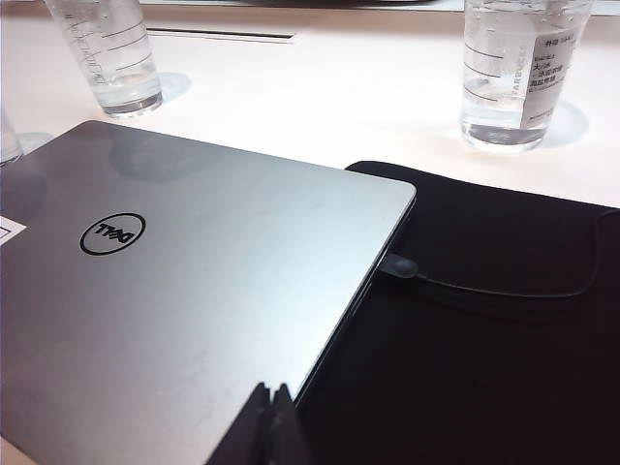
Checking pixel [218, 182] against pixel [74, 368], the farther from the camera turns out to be pixel [218, 182].
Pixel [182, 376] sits 195 mm from the camera.
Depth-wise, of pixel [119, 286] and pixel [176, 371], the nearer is pixel [176, 371].
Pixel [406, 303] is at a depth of 235 mm.
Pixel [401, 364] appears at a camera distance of 209 mm.
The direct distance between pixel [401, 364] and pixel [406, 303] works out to 37 mm.
